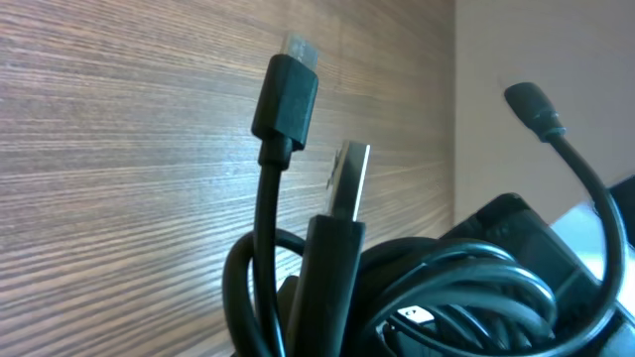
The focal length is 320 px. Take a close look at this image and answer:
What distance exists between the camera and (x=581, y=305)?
0.431 feet

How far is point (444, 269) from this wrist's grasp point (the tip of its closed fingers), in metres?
0.04

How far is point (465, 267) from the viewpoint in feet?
0.36

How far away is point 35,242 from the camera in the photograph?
201 mm

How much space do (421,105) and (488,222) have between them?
518mm

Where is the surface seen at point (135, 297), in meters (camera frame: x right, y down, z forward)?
(-0.142, 0.092, 0.248)

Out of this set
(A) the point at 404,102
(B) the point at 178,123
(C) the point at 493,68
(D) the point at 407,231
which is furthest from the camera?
(C) the point at 493,68

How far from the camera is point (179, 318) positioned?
276 mm

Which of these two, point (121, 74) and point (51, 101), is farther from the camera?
point (121, 74)

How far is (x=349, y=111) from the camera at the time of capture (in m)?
0.45

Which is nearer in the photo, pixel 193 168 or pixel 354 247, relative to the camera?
pixel 354 247

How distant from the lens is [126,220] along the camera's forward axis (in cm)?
24.1

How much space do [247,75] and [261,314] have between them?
283 mm

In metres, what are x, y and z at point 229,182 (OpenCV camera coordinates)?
(-0.085, 0.003, 0.309)

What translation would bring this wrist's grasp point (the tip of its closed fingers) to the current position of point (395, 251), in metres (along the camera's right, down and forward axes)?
(0.027, -0.009, 0.014)

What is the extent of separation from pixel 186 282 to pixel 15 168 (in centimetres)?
14.7

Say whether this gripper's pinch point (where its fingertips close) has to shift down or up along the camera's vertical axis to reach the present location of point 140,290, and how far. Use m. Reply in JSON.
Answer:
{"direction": "down", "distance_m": 0.053}

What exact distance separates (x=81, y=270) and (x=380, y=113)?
1.422 feet

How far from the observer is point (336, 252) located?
0.249ft

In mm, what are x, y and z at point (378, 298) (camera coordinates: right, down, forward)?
(18, 36, 97)

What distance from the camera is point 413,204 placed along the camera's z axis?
63.2 cm

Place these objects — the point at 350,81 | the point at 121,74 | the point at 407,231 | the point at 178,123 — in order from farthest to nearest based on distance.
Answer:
the point at 407,231 → the point at 350,81 → the point at 178,123 → the point at 121,74

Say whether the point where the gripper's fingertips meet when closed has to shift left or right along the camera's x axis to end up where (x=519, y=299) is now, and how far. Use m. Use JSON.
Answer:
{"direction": "right", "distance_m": 0.076}

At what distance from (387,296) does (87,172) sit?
0.729ft

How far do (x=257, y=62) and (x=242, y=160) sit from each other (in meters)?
0.10

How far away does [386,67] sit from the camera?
52.6 centimetres

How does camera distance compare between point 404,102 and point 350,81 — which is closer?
point 350,81
